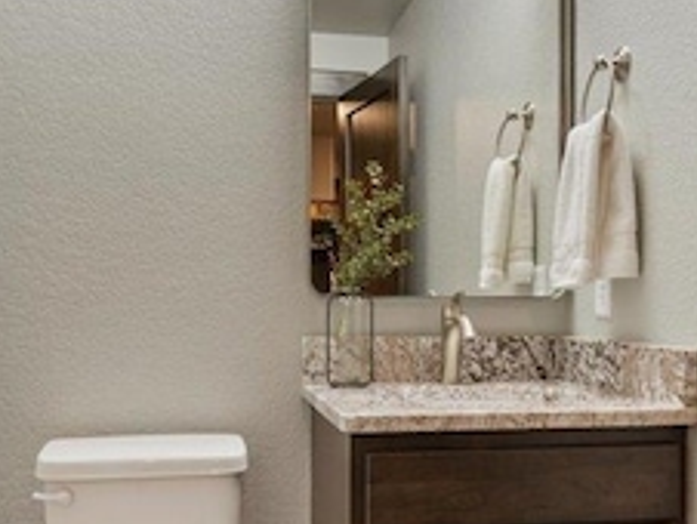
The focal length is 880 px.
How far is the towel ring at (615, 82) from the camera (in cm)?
195.2
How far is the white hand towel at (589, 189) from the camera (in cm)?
187.4
